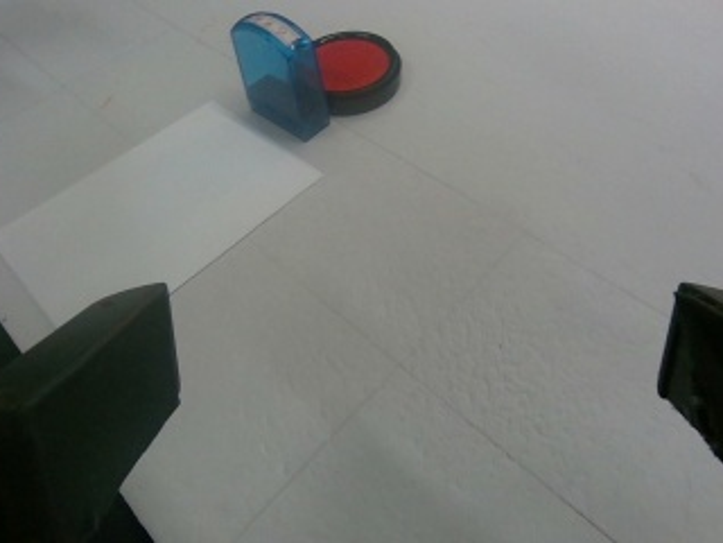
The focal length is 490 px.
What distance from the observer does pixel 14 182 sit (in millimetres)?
285

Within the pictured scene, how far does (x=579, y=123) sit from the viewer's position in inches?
10.75

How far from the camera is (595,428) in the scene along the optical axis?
7.12 inches

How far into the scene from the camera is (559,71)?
0.988 ft

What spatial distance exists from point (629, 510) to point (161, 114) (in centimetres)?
31.8

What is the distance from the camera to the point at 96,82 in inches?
13.14

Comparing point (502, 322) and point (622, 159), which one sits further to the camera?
point (622, 159)

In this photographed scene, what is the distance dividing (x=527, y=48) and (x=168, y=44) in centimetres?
25.1

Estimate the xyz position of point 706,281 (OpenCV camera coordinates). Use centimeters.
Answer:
(15.2, 0.4, 21.1)

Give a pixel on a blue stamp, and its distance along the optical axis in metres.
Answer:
(281, 75), 0.255 metres

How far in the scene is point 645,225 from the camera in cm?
23.0

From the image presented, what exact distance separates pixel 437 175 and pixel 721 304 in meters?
0.192

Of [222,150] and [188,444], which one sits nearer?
[188,444]

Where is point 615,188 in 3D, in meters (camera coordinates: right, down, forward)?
(0.129, -0.042, 0.244)

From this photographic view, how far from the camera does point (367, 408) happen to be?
0.193 meters

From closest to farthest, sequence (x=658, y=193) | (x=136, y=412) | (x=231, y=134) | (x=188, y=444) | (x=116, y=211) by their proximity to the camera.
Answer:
(x=136, y=412)
(x=188, y=444)
(x=658, y=193)
(x=116, y=211)
(x=231, y=134)

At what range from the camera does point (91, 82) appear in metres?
0.334

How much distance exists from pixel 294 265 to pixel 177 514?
11.3 cm
